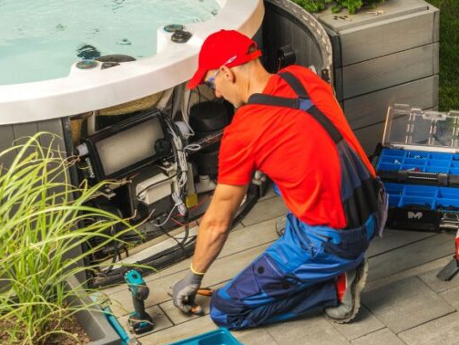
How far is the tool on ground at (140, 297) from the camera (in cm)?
381.1
